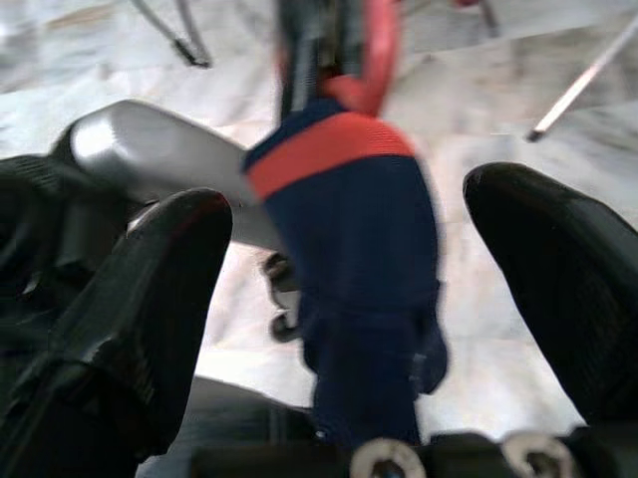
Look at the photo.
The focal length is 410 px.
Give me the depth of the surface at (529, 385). 75.3 centimetres.
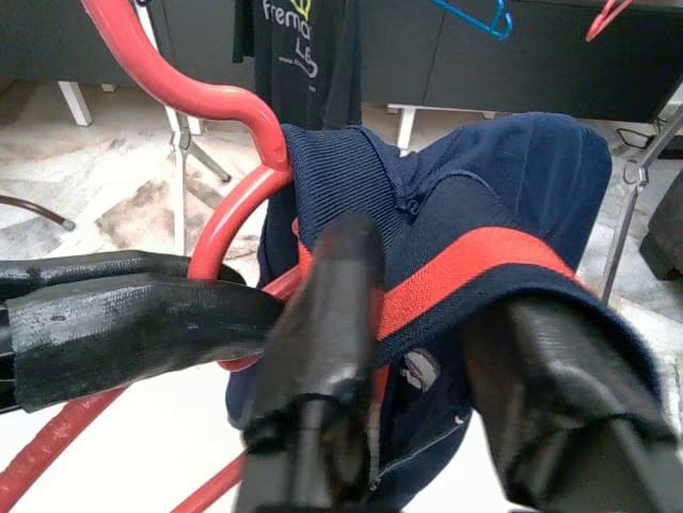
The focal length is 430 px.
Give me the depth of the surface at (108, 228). 109.8 centimetres.
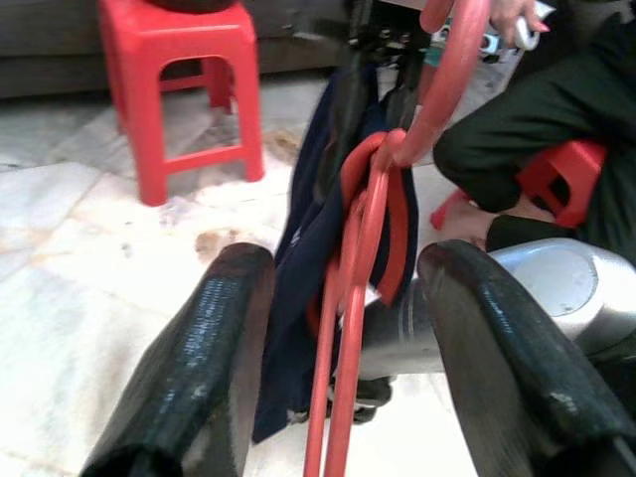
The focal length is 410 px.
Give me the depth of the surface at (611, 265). 29.0 centimetres.
